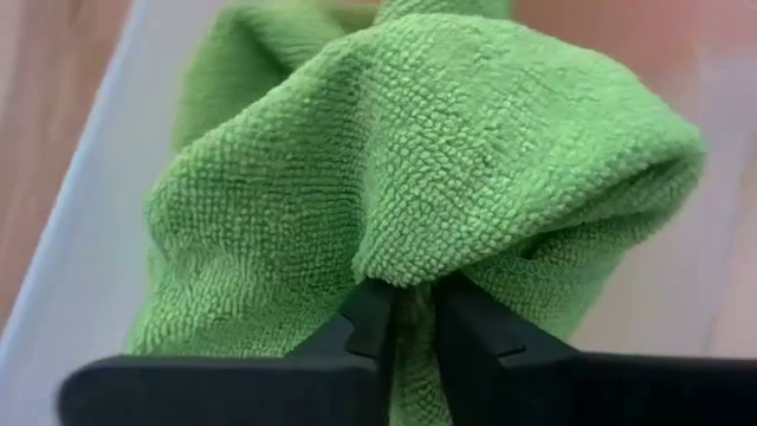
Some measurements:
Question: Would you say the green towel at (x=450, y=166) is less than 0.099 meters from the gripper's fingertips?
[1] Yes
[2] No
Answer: 1

